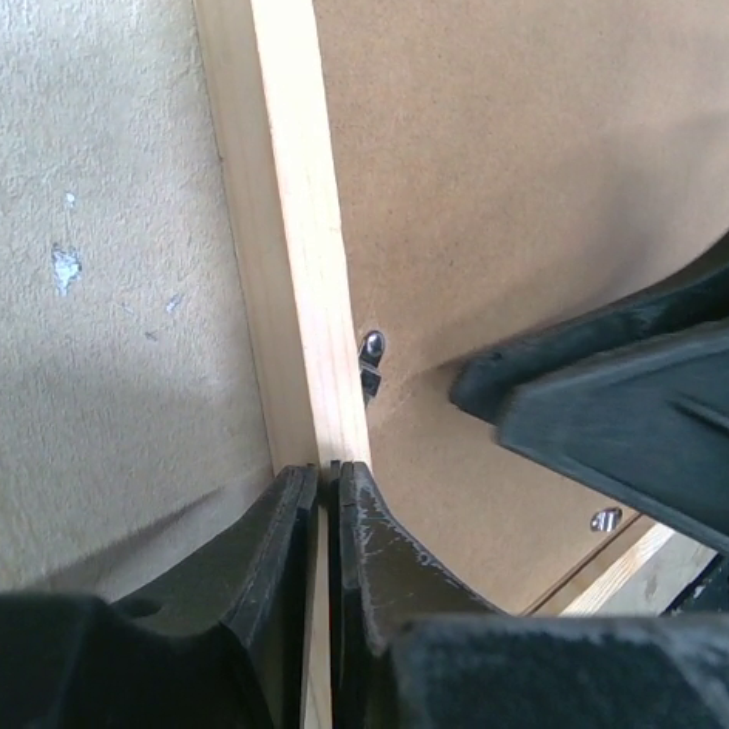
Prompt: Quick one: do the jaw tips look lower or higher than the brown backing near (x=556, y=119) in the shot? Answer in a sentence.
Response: The jaw tips are lower in the shot.

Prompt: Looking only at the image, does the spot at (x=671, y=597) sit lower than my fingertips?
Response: Yes.

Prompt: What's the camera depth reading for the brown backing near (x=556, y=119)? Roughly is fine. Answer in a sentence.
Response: The z-distance from the camera to the brown backing near (x=556, y=119) is 21 cm.

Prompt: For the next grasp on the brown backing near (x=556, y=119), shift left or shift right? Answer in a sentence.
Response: For alignment with the brown backing near (x=556, y=119), the direction of travel is right.

